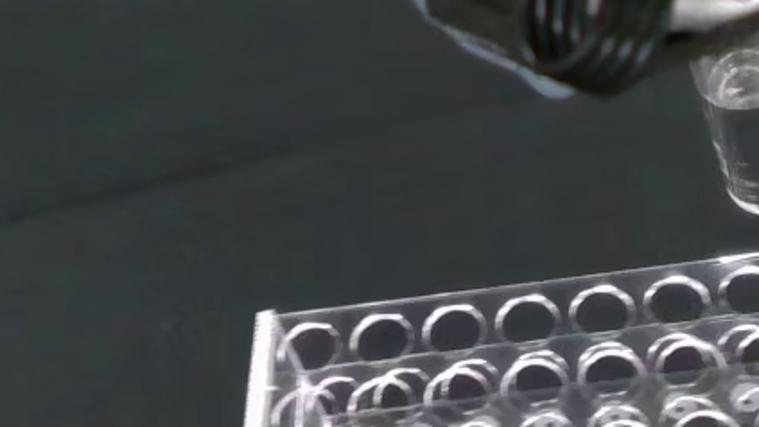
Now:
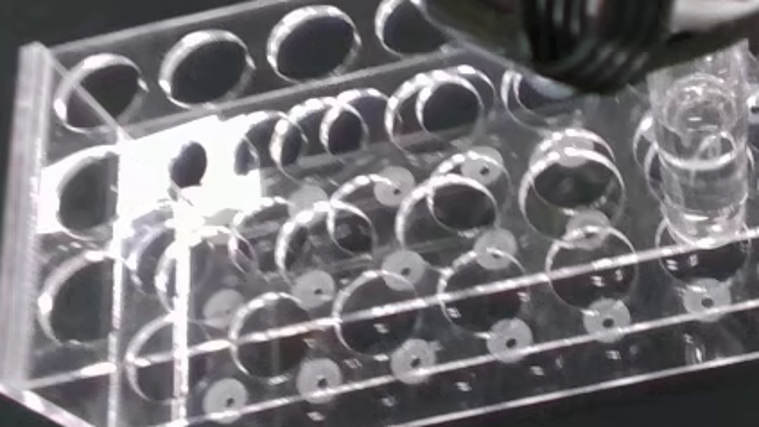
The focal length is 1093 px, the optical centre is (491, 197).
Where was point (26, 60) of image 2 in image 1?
[260, 320]
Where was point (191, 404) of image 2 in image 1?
out of view
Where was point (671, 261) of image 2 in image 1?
out of view
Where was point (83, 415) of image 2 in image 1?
out of view
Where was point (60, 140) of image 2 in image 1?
[281, 378]
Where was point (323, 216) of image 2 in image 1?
out of view
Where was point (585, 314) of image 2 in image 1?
out of view
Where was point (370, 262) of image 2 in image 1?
out of view
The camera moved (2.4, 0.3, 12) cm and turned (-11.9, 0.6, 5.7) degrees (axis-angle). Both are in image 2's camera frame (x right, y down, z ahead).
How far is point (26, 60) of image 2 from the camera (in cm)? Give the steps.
Match in image 1: (260, 320)
Lens distortion: small
Corrected for the turn = (260, 320) rotated by (11.9, -0.6, -5.7) degrees = (251, 115)
Disparity in x = 251 - 26 = 225 px
Pixels from centre = 251 - 491 = -240 px
Depth = (focal length * move right - pixels from centre * move ahead) / disparity = (1093 * 2.4 - (-240) * 12) / 225 = (2623.2 - (-2880)) / 225 = 5503.2 / 225 = 24.5 cm
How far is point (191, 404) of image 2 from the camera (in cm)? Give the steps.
Match in image 1: out of view, so can't triangulate
Depth ≈ 27.0 cm
